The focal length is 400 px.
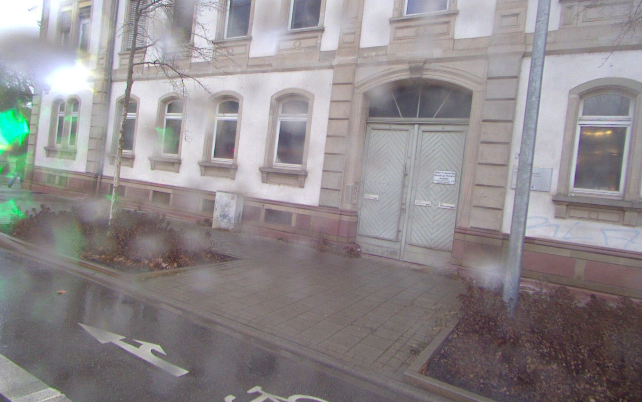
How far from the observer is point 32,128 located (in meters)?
17.1

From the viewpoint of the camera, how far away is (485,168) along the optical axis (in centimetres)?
838

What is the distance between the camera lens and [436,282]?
25.0 ft

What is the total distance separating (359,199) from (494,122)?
11.5 ft

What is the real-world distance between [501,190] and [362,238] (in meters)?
3.40

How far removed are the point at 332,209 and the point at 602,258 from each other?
5421 mm

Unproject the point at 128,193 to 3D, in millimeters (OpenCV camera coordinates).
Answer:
(-6838, -245, 14025)

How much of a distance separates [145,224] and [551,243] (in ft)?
24.4

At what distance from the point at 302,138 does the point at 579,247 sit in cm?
656

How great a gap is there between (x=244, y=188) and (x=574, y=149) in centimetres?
789

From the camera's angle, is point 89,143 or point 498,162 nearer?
point 498,162

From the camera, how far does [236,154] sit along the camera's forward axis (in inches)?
462

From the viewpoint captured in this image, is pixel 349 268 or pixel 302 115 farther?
pixel 302 115

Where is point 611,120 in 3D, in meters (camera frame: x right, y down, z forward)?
(5.32, -1.42, 7.66)

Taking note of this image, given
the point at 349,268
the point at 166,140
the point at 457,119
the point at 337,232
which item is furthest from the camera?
the point at 166,140

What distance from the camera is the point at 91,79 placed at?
49.7 feet

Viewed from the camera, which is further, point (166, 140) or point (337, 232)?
point (166, 140)

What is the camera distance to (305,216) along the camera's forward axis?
1047 centimetres

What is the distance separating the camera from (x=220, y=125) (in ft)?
40.7

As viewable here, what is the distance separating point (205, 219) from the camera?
12019mm

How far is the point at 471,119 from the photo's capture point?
29.7ft

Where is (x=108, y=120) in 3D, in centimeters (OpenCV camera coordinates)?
(-803, -290, 1485)

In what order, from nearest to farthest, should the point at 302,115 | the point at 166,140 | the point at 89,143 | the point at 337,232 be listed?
the point at 337,232
the point at 302,115
the point at 166,140
the point at 89,143
